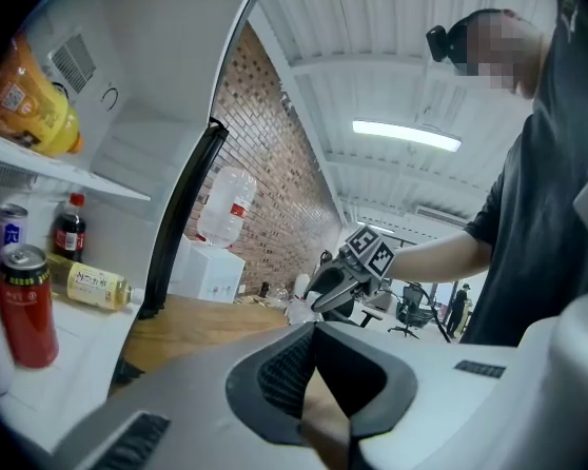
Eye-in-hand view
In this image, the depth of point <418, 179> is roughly 7 ft.
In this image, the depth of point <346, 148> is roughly 8 ft.
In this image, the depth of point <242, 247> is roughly 5 ft.
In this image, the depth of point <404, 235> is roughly 14 ft.
